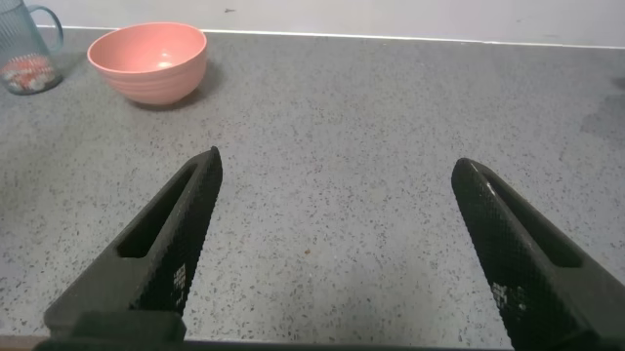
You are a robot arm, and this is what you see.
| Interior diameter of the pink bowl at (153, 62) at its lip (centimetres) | 13.7cm |
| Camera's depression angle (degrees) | 47° |
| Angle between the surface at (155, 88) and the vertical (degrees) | 18° |
